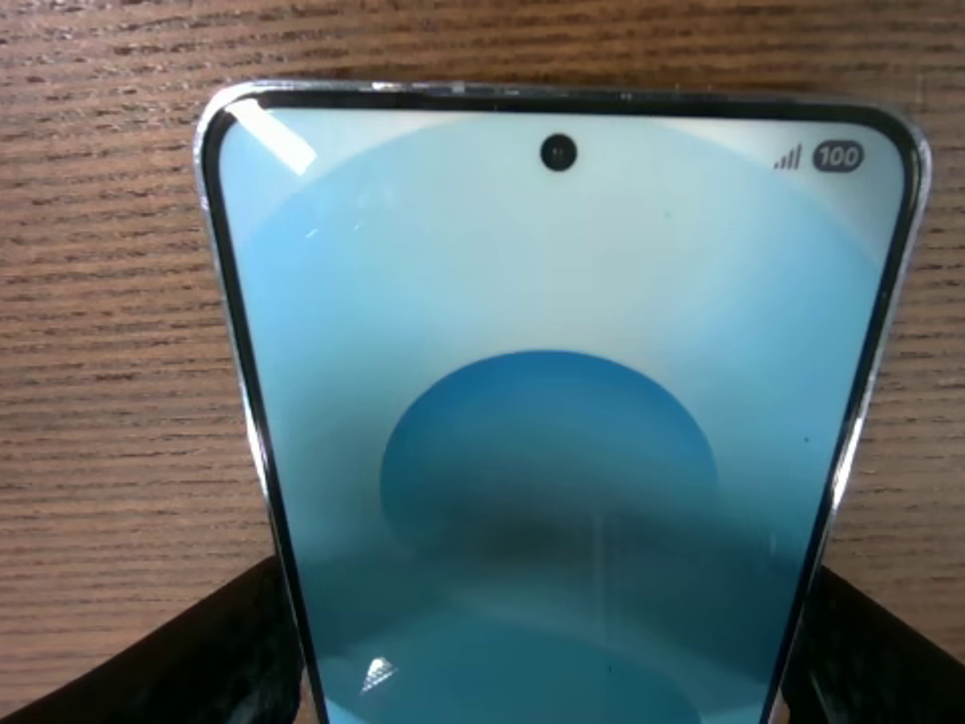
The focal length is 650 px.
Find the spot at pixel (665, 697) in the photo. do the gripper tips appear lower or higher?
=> higher
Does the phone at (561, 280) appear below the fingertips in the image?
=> no
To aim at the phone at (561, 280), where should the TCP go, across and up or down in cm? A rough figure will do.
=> 0 cm right, 5 cm up
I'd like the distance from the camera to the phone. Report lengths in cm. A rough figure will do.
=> 7 cm
